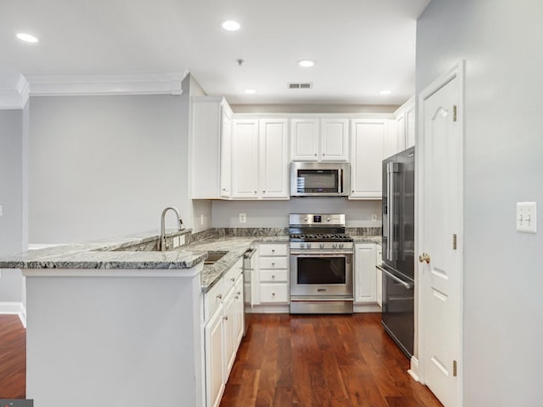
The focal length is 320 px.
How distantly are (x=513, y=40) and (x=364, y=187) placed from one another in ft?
8.96

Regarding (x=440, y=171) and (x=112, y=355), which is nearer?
(x=112, y=355)

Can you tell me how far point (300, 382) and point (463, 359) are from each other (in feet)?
3.62

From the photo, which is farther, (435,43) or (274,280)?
(274,280)

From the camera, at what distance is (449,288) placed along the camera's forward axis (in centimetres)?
184

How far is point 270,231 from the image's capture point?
4355 millimetres

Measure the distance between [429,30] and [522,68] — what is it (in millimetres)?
1084

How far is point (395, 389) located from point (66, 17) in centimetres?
351

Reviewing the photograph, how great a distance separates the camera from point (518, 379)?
4.18ft

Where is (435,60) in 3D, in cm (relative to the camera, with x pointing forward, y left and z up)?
(204, -107, 92)

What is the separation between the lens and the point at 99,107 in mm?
3450

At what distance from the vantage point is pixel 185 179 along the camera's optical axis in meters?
3.38

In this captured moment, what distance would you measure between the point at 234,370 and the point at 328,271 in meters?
1.64

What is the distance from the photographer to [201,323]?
154 centimetres

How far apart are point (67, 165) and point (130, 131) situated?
0.75 m

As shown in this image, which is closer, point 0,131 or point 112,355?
point 112,355

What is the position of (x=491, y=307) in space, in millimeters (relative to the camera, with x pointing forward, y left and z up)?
(1461, -1038, -489)

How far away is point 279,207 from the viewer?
437 centimetres

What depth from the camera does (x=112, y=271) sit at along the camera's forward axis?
143 centimetres

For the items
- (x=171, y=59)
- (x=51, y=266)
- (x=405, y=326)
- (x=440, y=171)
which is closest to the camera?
(x=51, y=266)

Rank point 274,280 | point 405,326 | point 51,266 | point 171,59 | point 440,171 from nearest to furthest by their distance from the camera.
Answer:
point 51,266, point 440,171, point 405,326, point 171,59, point 274,280

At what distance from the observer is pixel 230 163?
3.97 m

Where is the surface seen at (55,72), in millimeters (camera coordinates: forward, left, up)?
(3309, 2139, 1300)
